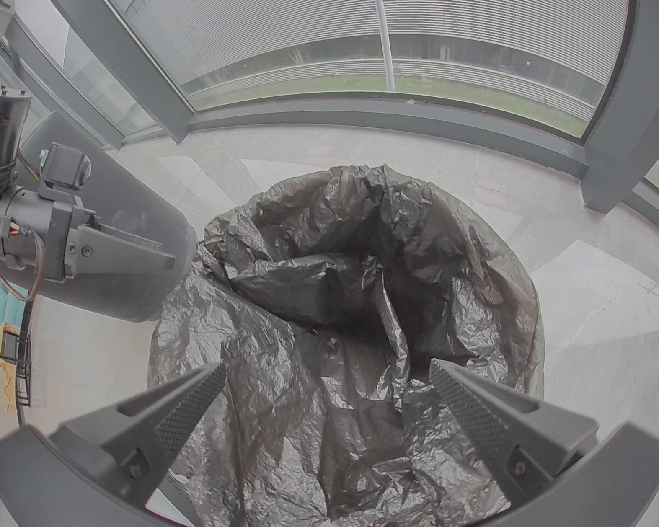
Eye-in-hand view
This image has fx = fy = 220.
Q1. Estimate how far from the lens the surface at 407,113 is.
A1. Roughly 0.426 m.

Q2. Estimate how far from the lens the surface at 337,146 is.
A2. Roughly 0.505 m.

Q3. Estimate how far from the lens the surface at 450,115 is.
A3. Roughly 0.395 m.

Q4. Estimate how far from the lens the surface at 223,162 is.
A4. Roughly 0.598 m.

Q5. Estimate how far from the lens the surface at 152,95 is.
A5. Roughly 0.545 m.

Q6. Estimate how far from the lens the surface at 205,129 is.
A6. Roughly 0.731 m.

